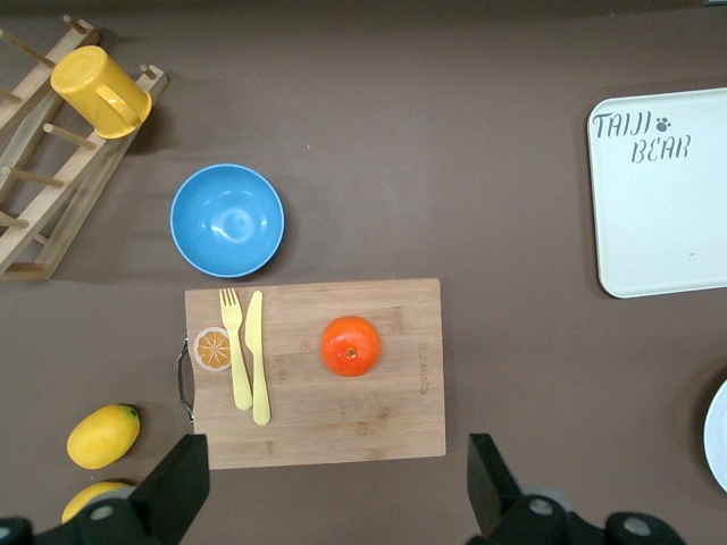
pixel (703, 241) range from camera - 60 centimetres
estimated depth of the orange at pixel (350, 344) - 52 centimetres
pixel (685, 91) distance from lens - 59 centimetres
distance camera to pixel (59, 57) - 53 centimetres
